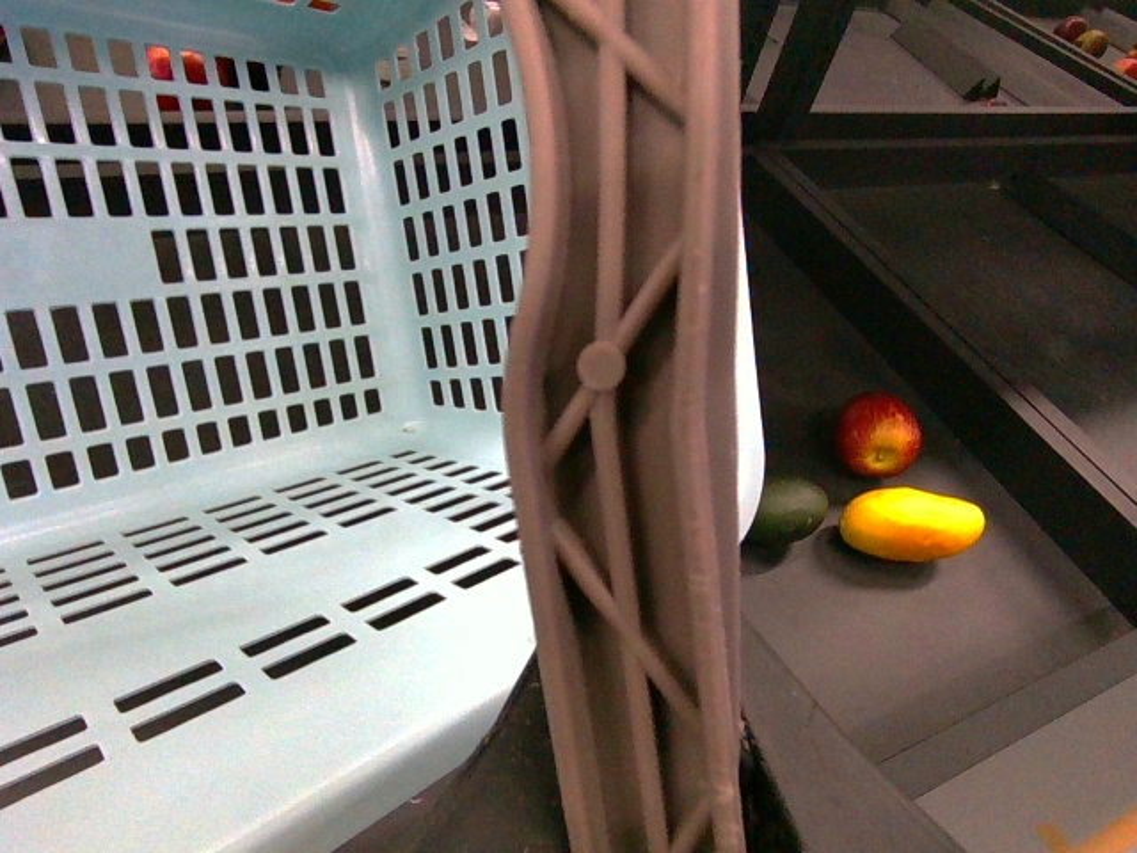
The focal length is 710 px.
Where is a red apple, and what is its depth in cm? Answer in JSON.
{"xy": [880, 434], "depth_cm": 67.9}
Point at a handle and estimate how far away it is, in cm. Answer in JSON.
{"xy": [622, 445], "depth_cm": 7.1}
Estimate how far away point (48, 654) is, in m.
0.215
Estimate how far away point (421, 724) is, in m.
0.163
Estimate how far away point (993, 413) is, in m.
0.752
